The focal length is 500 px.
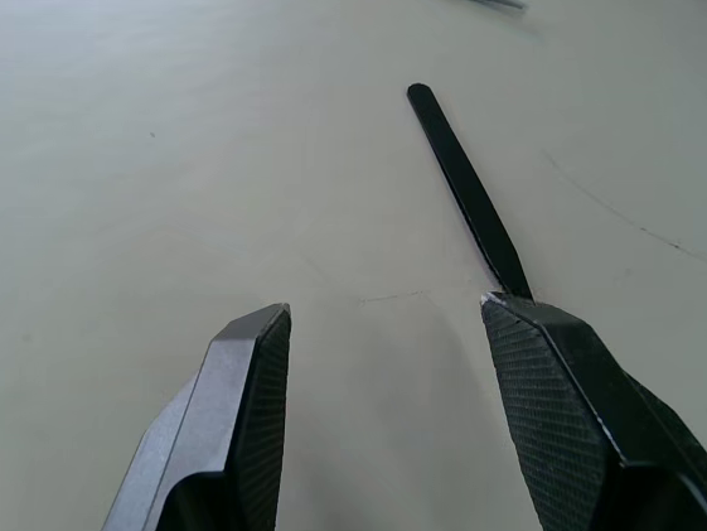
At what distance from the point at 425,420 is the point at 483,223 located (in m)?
0.064

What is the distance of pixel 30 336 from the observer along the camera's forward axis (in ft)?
0.356

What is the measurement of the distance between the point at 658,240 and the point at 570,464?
0.109 m

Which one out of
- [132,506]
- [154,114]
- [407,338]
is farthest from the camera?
[154,114]

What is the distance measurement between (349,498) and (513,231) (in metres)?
0.091

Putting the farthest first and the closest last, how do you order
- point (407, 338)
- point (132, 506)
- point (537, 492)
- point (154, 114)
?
point (154, 114) > point (407, 338) > point (537, 492) > point (132, 506)

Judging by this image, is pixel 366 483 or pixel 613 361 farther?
pixel 366 483

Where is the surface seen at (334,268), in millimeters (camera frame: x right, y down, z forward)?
(-5, 1, 129)

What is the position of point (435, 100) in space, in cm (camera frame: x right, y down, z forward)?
(2.7, -5.6, 16.8)

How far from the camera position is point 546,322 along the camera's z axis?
77mm

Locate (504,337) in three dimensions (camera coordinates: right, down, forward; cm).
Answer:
(2.7, 1.3, 8.9)

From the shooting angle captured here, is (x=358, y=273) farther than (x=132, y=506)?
Yes

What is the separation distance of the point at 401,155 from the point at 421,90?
0.031 metres

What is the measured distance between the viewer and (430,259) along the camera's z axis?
0.136 meters

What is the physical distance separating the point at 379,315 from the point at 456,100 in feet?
0.296

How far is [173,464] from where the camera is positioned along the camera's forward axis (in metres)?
0.058

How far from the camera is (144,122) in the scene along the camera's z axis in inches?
5.76

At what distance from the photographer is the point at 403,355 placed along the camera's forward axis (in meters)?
0.114

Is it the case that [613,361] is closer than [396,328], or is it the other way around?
[613,361]

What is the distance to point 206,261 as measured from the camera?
0.124m

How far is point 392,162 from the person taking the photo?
0.153 meters

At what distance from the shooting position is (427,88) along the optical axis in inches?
6.69

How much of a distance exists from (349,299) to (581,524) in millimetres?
71
